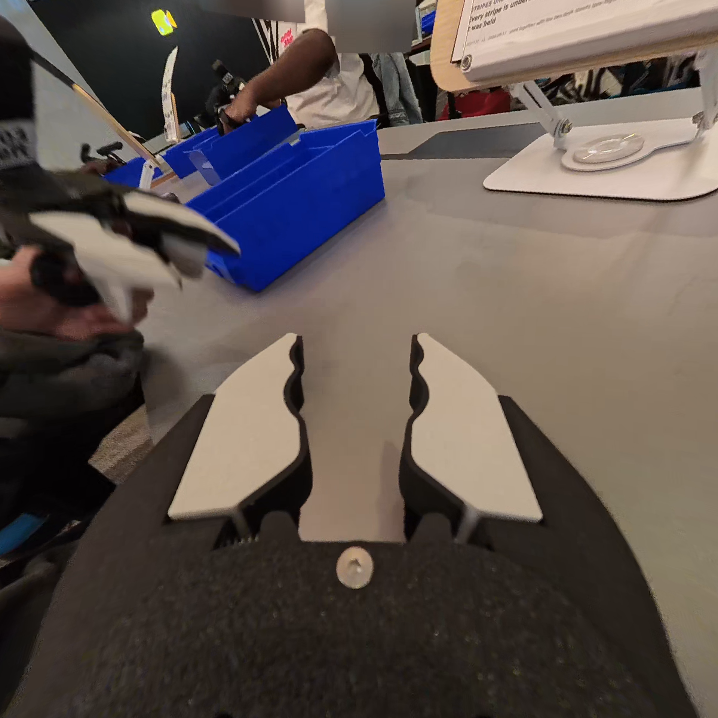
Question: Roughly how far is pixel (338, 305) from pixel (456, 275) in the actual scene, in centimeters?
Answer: 12.7 centimeters

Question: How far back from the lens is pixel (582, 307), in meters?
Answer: 0.227 meters

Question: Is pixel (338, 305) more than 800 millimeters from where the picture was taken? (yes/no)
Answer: no

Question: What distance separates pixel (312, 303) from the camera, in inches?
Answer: 14.1 inches

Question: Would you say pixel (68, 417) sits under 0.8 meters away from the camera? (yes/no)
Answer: yes

